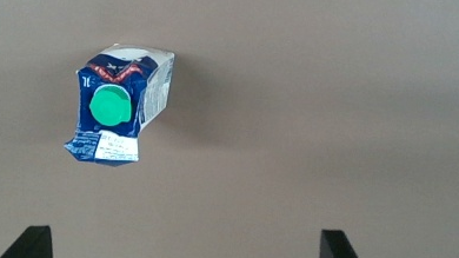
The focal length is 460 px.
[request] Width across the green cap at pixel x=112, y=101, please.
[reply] 3.5cm
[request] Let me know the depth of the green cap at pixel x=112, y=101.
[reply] 37.0cm
